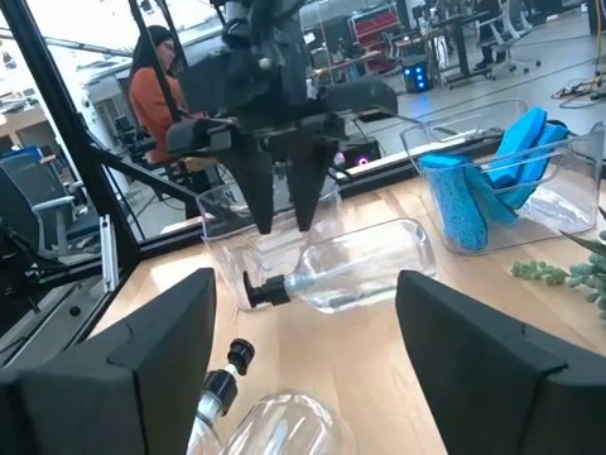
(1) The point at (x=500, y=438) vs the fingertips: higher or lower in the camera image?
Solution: In the camera image, the point at (x=500, y=438) appears lower than the fingertips.
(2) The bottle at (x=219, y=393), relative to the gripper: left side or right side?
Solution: Left, that's it.
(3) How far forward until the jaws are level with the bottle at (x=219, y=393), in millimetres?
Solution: That'd be 152mm.
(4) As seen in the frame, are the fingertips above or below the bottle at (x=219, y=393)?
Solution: In the frame, the fingertips are above the bottle at (x=219, y=393).
